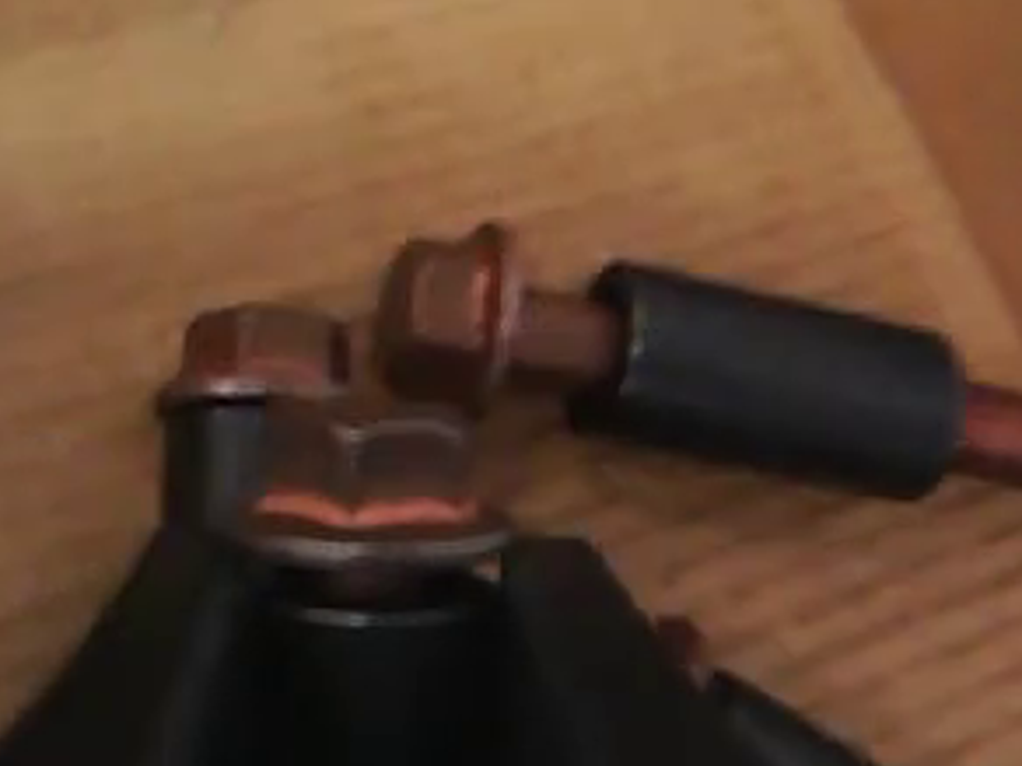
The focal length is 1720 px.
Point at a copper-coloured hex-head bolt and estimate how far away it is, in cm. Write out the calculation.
Location: (253, 351)
Endpoints: (185, 356), (349, 348)
Size in pixels = √((349 - 185)² + (356 - 348)²) = 164 px
Physical size ≈ 1.5 cm
Depth = focal length × physical size / size in pixels = 1720 × 1.5 / 164 = 15.7 cm
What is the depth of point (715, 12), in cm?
19.6
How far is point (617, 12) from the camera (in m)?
0.193
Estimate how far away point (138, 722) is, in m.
0.088
